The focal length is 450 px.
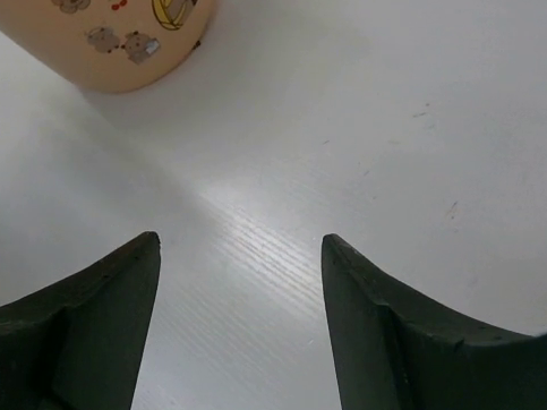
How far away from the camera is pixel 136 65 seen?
1.424ft

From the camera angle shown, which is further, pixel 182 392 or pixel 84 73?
pixel 84 73

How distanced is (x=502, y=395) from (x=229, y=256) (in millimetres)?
331

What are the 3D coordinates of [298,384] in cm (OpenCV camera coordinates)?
(1.7, 12.8, 32.2)

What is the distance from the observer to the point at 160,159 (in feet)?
1.41

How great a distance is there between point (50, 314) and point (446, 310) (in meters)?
0.07

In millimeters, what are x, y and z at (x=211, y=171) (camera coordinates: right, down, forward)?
(-58, -31, 408)

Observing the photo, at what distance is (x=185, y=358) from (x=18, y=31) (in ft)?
1.04

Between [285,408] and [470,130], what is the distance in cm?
25.2

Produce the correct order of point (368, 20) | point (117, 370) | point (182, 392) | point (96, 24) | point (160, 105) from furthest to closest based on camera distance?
point (160, 105)
point (368, 20)
point (96, 24)
point (182, 392)
point (117, 370)

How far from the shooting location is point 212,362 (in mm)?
345

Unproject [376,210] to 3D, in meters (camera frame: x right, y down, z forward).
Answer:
(0.080, 0.004, 0.351)

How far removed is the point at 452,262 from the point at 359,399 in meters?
0.24

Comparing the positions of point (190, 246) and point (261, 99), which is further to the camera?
point (261, 99)

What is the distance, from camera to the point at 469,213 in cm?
33.0

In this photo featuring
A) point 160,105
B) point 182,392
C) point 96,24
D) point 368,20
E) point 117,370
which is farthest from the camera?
point 160,105

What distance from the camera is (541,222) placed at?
0.32m

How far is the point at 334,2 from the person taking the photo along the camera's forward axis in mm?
439

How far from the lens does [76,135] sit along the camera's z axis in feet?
1.56

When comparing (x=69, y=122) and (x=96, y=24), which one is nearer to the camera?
(x=96, y=24)

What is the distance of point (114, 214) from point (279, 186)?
164 mm

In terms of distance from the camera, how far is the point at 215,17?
48.0 centimetres

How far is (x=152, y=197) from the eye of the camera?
16.39 inches
